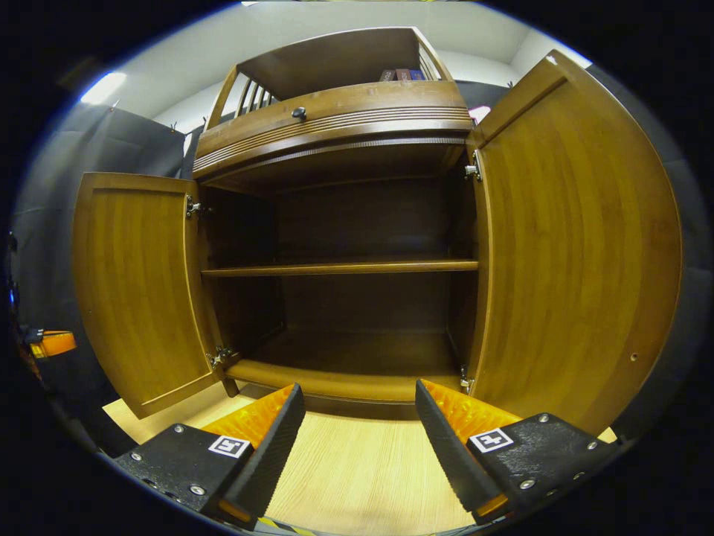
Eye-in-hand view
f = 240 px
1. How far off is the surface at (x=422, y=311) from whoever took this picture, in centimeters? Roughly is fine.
Roughly 73 centimeters.
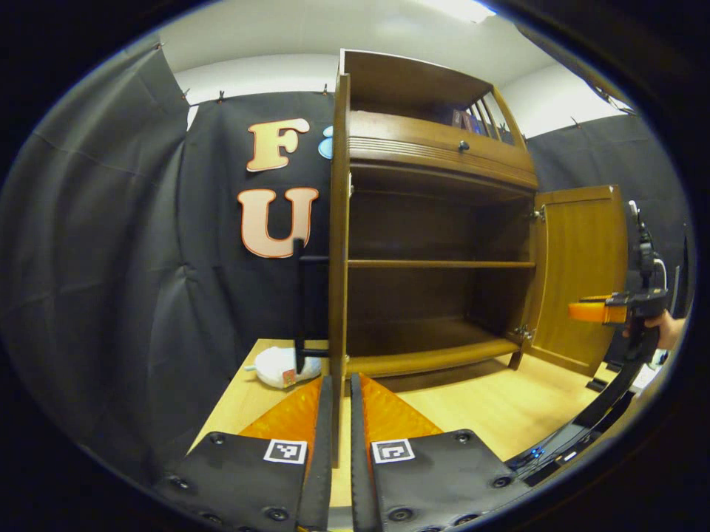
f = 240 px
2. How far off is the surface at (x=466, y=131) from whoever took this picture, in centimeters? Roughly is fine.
Roughly 46 centimeters.
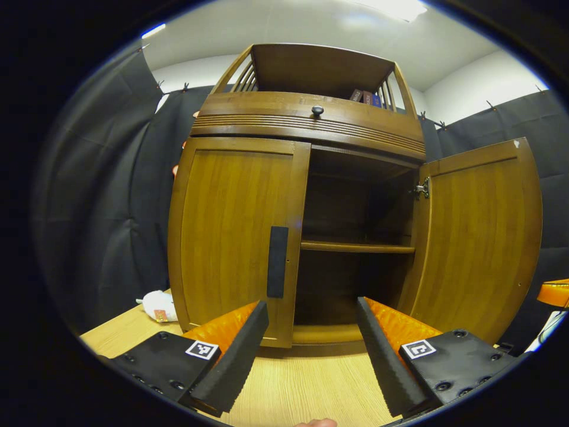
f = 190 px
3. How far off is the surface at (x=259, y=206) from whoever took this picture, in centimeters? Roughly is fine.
Roughly 35 centimeters.
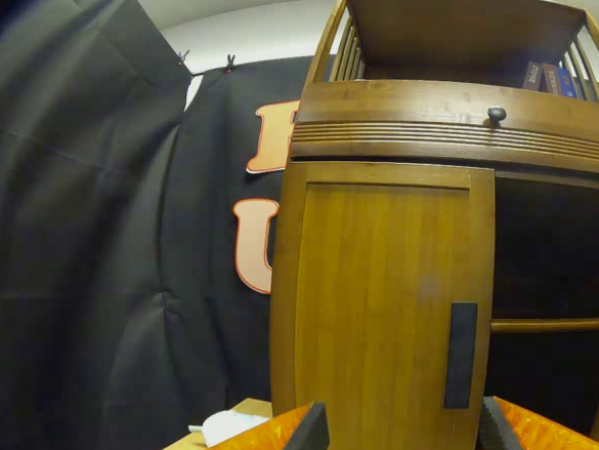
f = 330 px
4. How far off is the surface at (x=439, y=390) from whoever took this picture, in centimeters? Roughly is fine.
Roughly 32 centimeters.
